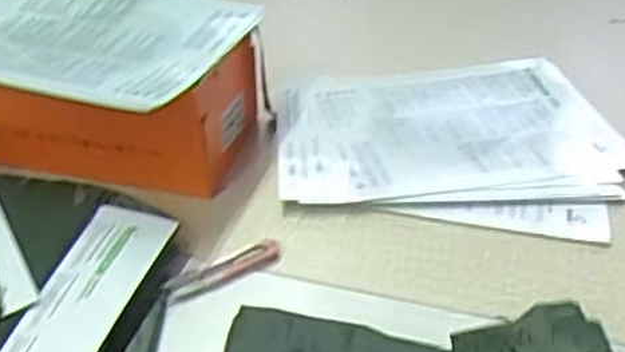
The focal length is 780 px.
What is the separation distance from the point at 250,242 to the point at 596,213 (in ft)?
1.001

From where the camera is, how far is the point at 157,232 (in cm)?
61.9

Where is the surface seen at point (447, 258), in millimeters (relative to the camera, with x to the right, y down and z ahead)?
(112, 69, 642)

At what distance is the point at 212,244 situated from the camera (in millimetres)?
666

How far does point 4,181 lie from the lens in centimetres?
67.4

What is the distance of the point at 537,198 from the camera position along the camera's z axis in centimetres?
70.1

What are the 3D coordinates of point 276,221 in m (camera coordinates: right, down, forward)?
(-0.031, 0.039, 0.665)

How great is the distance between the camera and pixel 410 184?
27.60 inches

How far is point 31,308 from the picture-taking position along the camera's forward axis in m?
0.550

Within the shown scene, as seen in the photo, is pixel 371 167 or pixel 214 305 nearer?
pixel 214 305

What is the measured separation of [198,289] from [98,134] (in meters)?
0.181

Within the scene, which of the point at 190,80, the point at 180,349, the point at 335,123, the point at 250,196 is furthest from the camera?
the point at 335,123

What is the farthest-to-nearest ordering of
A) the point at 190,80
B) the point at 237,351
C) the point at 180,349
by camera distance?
the point at 190,80, the point at 180,349, the point at 237,351

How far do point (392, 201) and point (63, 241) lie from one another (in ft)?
0.923

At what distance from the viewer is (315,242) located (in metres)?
0.651

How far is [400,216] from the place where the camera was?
0.679 metres

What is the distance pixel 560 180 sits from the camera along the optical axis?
71.9 centimetres

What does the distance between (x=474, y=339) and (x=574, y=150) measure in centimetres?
33.5

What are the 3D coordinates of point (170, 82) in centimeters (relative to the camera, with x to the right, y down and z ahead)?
(-11.2, -7.4, 61.0)

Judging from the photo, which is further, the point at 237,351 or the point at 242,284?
the point at 242,284

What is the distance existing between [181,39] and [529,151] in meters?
0.347

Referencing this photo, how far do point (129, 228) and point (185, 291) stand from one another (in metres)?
0.069

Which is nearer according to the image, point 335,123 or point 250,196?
point 250,196
